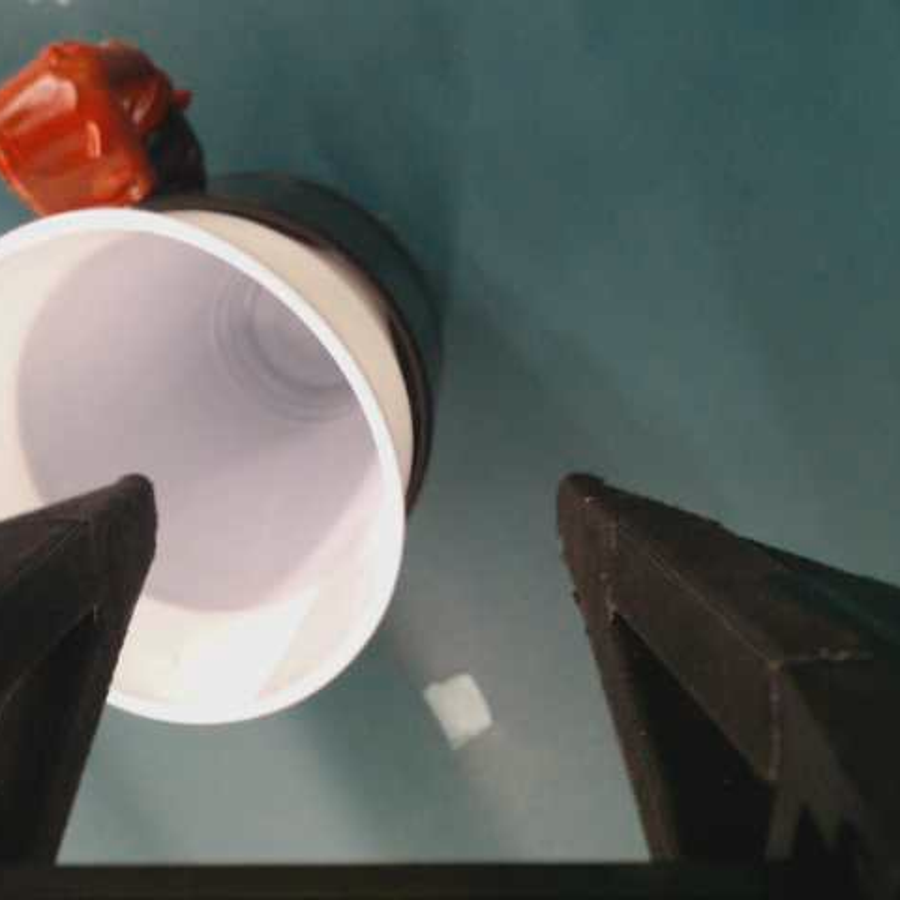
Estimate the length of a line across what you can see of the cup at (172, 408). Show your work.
Real size: about 8.0 cm
Endpoints: (131, 209), (238, 719)
Size in pixels = sqrt((238 - 131)^2 + (719 - 209)^2) = 521 px
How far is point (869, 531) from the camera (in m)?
0.258
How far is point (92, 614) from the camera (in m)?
0.111
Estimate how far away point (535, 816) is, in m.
0.288
